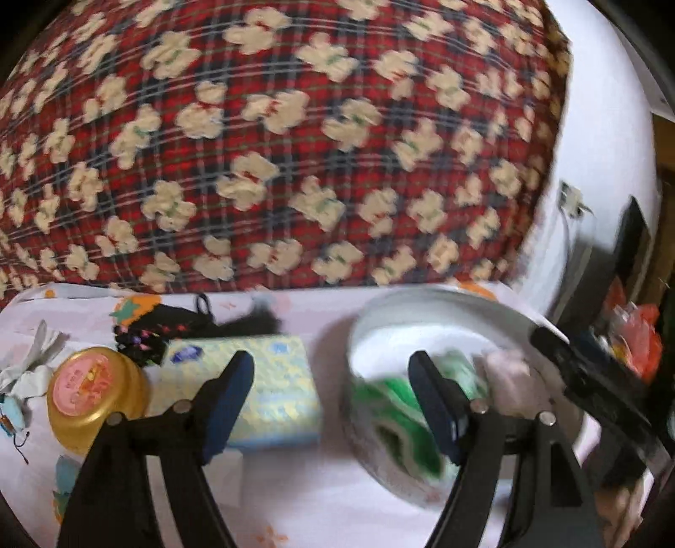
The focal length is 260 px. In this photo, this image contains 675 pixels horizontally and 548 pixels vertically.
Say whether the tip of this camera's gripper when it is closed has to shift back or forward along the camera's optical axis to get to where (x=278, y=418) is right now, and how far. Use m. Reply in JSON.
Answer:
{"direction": "forward", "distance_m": 0.028}

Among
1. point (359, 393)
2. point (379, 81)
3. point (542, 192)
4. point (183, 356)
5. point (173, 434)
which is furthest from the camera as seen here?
point (542, 192)

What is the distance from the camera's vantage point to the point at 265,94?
23.4 cm

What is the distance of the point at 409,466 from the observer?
12.7cm

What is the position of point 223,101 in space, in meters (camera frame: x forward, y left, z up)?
(0.226, 0.125, 0.220)

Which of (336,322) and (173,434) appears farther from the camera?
(336,322)

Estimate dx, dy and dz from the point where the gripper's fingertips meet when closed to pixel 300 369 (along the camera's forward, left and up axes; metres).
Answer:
(0.065, 0.023, -0.029)

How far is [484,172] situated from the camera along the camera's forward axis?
0.38 m

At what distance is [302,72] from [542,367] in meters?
0.47

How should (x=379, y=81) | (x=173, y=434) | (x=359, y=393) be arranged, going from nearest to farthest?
(x=173, y=434), (x=359, y=393), (x=379, y=81)

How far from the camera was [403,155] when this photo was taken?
0.32 metres

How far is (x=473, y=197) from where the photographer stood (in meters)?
0.40

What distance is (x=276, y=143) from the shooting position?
0.880 ft

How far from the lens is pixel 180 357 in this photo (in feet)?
0.62

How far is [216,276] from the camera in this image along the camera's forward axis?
1.173 feet

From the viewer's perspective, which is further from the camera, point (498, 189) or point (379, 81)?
point (498, 189)

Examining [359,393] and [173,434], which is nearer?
[173,434]

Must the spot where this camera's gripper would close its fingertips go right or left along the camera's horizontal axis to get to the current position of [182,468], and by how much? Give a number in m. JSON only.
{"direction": "left", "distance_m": 0.039}

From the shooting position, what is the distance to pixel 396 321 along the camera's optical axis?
333 mm

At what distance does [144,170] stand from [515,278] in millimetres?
719

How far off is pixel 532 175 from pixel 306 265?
498mm

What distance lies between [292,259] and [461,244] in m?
0.32

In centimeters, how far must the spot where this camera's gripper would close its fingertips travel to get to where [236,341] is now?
12.0

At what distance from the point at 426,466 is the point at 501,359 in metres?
0.20

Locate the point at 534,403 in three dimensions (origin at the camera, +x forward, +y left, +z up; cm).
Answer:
(20.1, -23.1, -12.9)

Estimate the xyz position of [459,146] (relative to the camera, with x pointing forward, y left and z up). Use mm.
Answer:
(328, -206, 227)

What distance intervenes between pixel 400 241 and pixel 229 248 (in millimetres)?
268
